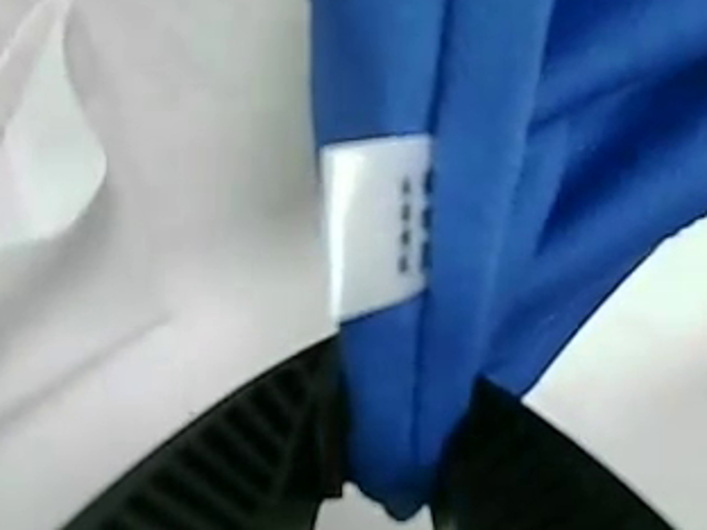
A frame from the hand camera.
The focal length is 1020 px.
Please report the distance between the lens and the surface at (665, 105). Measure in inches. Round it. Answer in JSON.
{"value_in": 7}

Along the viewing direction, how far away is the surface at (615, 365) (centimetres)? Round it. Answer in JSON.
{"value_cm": 21}

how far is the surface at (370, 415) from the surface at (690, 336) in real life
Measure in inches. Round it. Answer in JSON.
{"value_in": 4}

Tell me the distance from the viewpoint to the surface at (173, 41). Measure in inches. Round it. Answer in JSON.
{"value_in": 7}

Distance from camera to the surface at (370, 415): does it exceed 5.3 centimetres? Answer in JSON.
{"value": true}

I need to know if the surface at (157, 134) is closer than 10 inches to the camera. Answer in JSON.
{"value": true}

